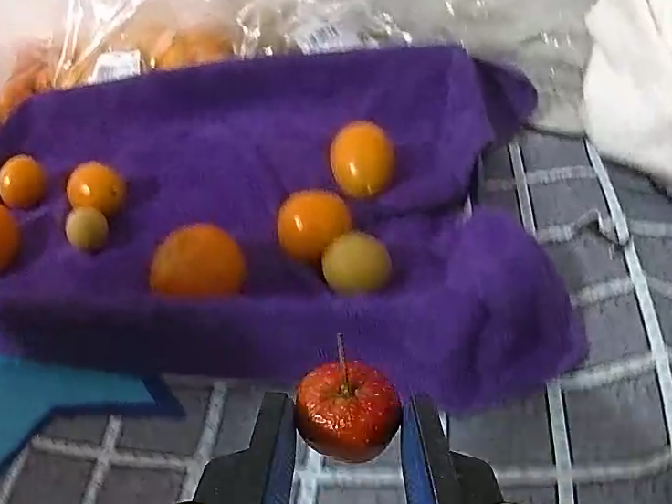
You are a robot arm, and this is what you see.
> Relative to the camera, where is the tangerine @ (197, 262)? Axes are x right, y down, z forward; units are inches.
[-2.4, -0.1, 8.8]
